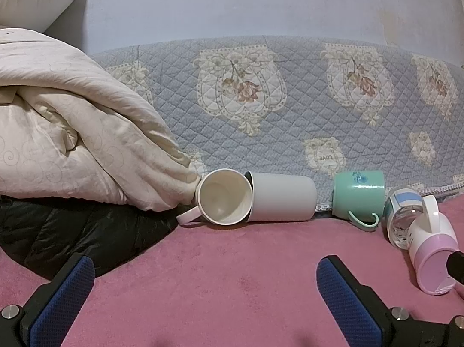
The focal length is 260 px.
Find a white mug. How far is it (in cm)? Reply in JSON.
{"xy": [225, 192], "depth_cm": 39.0}
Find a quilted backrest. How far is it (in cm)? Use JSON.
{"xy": [317, 109], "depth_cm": 51.6}
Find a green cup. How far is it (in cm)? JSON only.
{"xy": [358, 192], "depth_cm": 36.7}
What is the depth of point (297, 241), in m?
0.34
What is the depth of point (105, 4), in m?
0.57
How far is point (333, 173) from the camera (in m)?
0.49
